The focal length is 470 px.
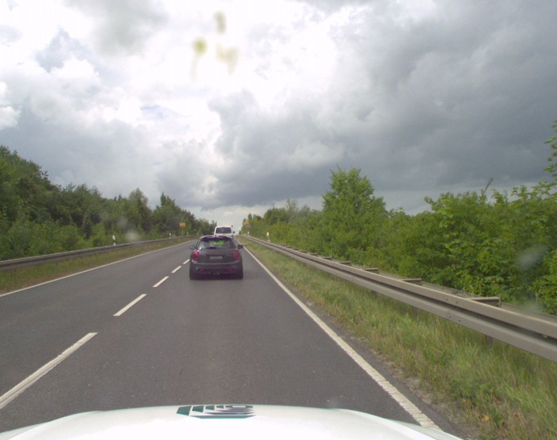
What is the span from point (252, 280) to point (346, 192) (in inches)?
338

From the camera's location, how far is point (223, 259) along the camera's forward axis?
14359mm

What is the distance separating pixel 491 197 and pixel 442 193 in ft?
3.13

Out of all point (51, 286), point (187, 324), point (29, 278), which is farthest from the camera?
point (29, 278)

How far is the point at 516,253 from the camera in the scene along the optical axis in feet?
25.1

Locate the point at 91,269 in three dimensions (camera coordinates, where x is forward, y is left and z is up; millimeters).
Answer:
(19141, 8179, -2096)

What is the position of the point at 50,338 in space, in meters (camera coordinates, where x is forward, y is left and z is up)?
(6.34, 3.34, -1.70)

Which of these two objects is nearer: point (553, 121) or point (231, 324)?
point (231, 324)

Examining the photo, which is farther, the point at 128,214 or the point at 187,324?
the point at 128,214

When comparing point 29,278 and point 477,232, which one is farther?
point 29,278

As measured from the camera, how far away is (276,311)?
8.94 m

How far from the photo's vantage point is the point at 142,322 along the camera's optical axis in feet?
25.0

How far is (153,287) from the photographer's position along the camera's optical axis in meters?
12.8

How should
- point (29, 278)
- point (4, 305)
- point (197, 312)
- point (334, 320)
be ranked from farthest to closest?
point (29, 278) → point (4, 305) → point (197, 312) → point (334, 320)

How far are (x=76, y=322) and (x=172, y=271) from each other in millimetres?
10081

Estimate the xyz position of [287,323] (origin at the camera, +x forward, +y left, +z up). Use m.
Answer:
(7.69, -0.09, -1.68)

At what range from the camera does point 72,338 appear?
6.41m

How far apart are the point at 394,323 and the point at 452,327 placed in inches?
29.8

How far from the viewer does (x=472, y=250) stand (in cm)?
935

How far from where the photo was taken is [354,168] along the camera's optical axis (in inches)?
890

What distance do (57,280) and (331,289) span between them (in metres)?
9.30

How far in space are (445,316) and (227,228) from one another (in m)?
36.9

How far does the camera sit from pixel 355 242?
1832 centimetres
